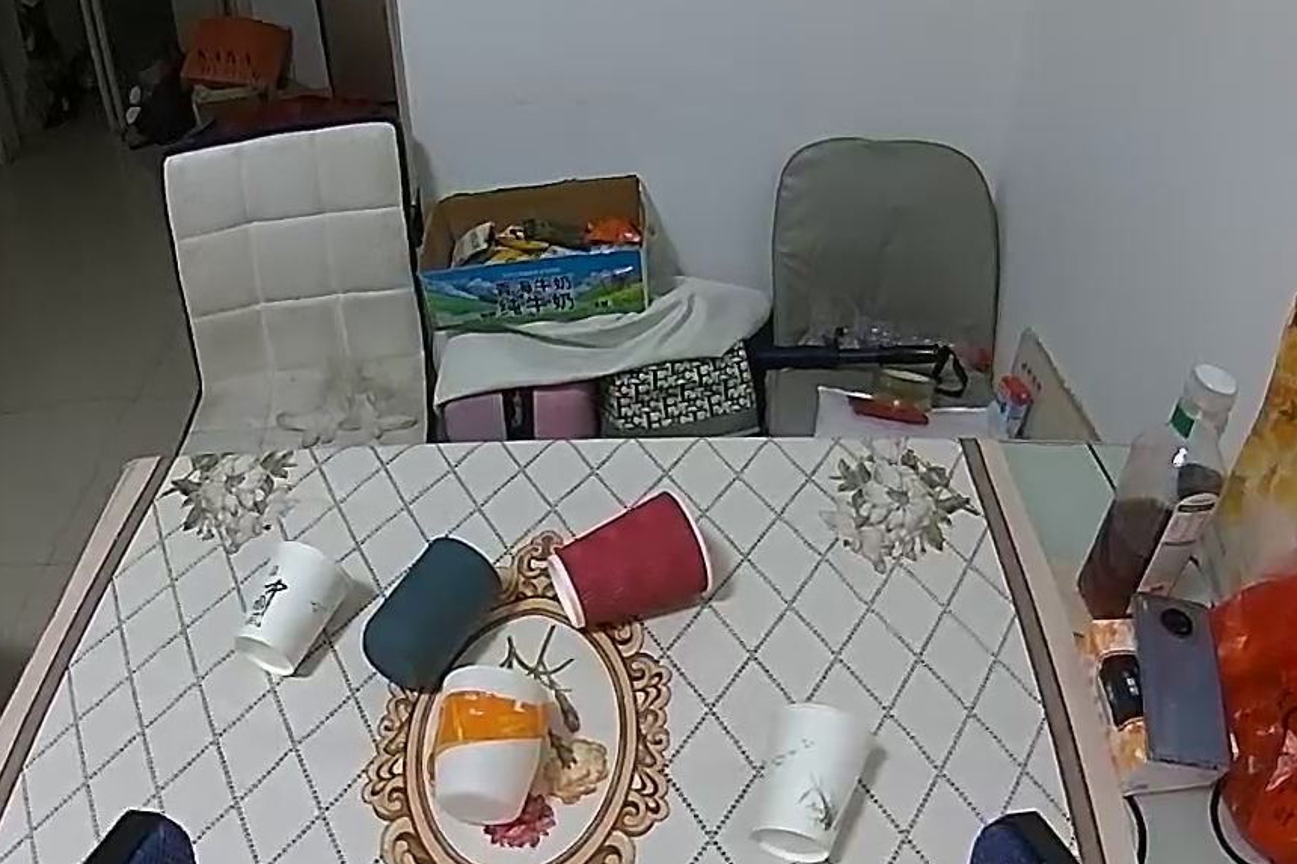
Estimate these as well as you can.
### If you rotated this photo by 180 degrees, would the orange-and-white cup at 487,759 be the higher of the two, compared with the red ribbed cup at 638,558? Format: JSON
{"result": "yes"}

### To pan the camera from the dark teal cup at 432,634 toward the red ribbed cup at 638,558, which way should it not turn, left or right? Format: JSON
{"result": "left"}

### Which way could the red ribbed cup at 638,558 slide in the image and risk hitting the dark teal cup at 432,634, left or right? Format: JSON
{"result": "left"}

